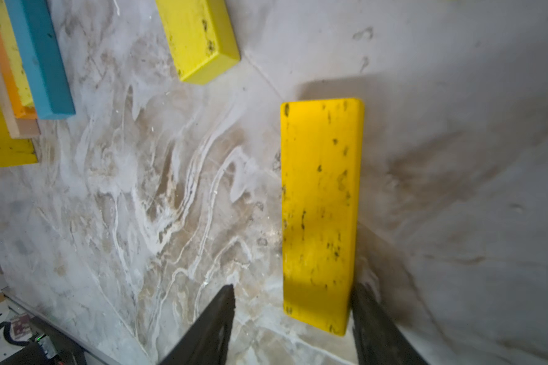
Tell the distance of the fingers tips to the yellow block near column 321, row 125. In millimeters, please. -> about 72 millimeters
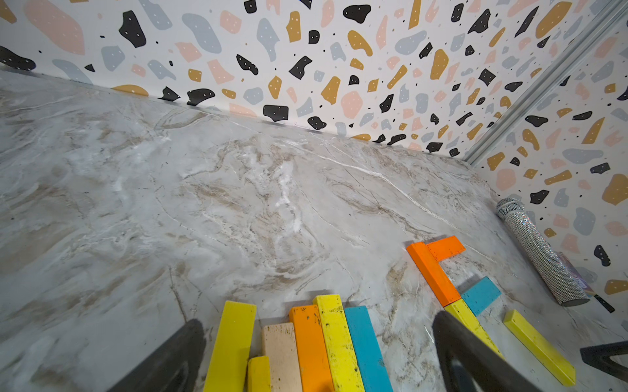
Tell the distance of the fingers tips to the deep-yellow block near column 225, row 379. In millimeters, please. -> about 128 millimeters
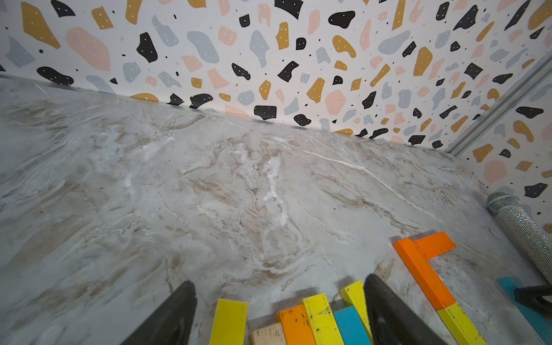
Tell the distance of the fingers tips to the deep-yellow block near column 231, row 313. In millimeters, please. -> about 119 millimeters
